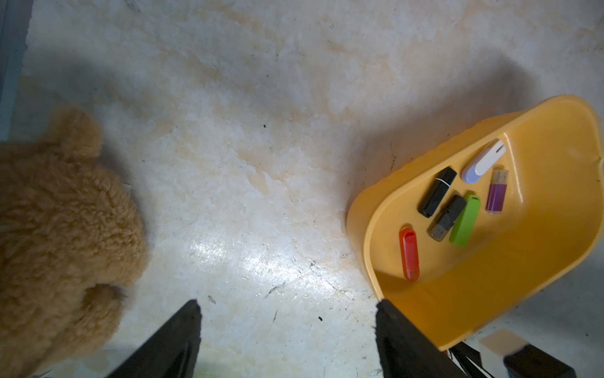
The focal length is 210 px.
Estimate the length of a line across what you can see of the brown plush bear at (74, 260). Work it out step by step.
True size ≈ 17.3 cm
Endpoints: (74, 107), (74, 355)
Size in pixels = 355 - 107 = 248 px
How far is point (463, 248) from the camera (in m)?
0.262
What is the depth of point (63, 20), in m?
0.173
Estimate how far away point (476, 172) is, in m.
0.238
